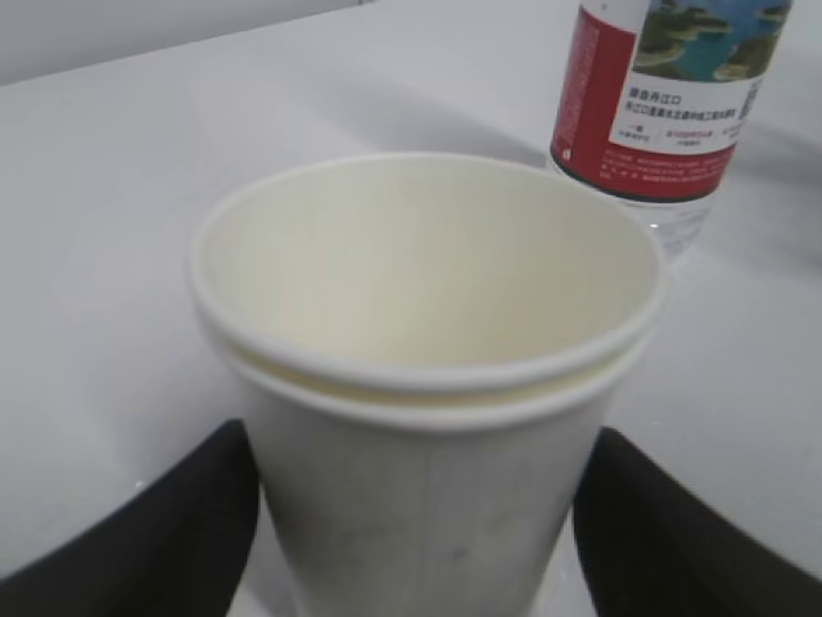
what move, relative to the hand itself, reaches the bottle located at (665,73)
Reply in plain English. Estimate: 6.7cm to the right, 6.5cm up and 8.3cm forward.
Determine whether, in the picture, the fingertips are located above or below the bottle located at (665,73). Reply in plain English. The fingertips appear below the bottle located at (665,73) in the picture.
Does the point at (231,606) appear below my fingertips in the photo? Yes.
